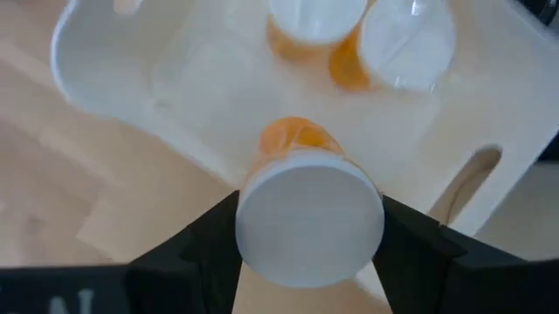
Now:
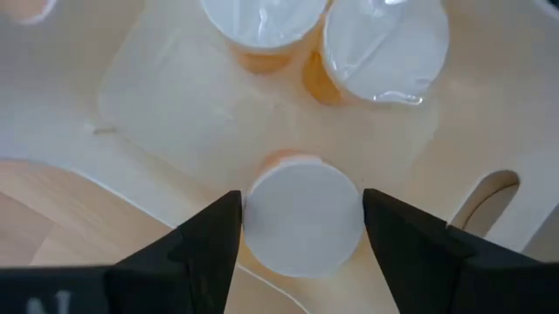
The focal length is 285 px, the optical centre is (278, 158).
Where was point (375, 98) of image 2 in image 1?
[395, 87]
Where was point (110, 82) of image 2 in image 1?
[163, 63]
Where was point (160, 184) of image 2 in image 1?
[202, 154]
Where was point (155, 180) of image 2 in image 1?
[197, 151]
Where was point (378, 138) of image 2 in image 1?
[389, 122]
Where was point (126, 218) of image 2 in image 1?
[171, 182]
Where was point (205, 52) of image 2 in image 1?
[247, 42]
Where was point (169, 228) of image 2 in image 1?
[208, 193]
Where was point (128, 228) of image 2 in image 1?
[172, 191]
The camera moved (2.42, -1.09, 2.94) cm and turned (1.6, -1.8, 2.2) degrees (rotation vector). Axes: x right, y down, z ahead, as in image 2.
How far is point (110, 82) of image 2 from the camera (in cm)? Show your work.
Same point in image 1: (163, 63)
Lens distortion: small
Without the rotation = (163, 63) rotated by (-1.6, 1.8, -2.2) degrees = (171, 77)
Shift in x = 171 - 110 = 61 px
Pixels from centre = 171 - 278 = -107 px
Depth = (focal length · move right - pixels from centre · move ahead) / shift = (285 · 2.42 - (-107) · 2.94) / 61 = (689.7 - (-314.58)) / 61 = 1004.28 / 61 = 16.5 cm
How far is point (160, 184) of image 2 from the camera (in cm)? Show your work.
Same point in image 1: (202, 154)
Lens distortion: small
Without the rotation = (202, 154) rotated by (-1.6, 1.8, -2.2) degrees = (212, 165)
Shift in x = 212 - 160 = 52 px
Pixels from centre = 212 - 278 = -66 px
Depth = (focal length · move right - pixels from centre · move ahead) / shift = (285 · 2.42 - (-66) · 2.94) / 52 = (689.7 - (-194.04)) / 52 = 883.74 / 52 = 17.0 cm
